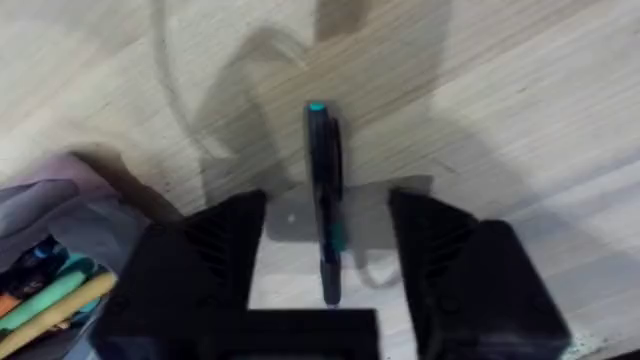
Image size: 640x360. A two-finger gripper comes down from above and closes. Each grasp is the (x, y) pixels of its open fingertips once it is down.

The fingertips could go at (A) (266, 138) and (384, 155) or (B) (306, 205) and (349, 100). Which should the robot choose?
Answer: A

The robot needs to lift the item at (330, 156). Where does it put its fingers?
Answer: [[300, 253], [366, 248]]

